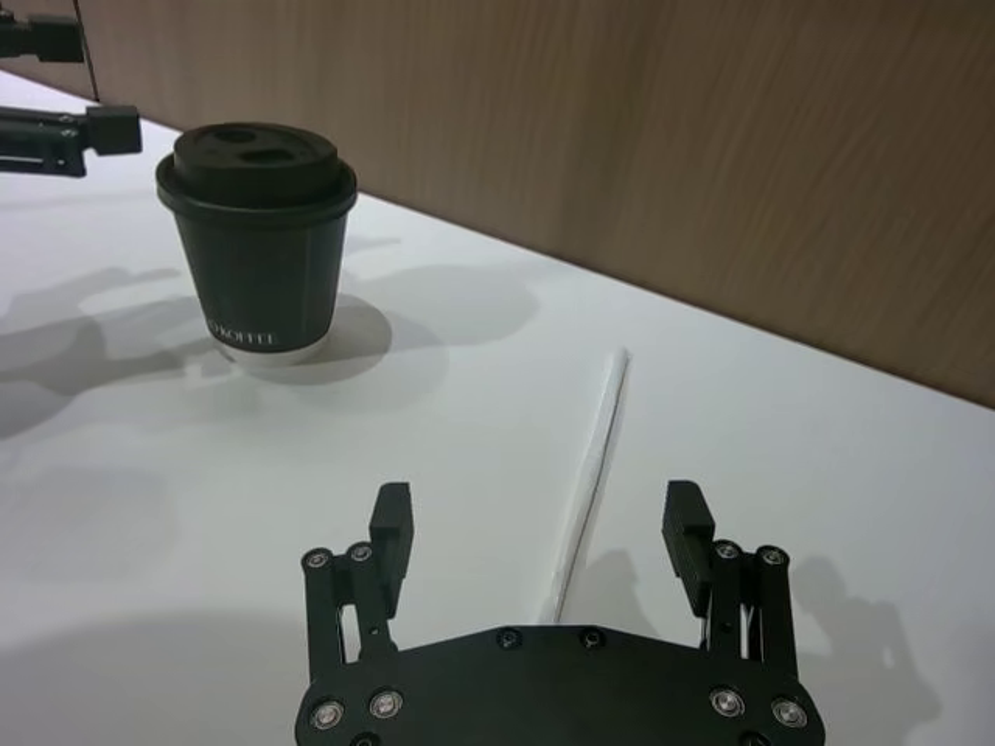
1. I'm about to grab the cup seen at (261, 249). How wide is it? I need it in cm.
7.2 cm
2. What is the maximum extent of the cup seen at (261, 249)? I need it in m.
0.114 m
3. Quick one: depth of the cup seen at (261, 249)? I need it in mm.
270 mm
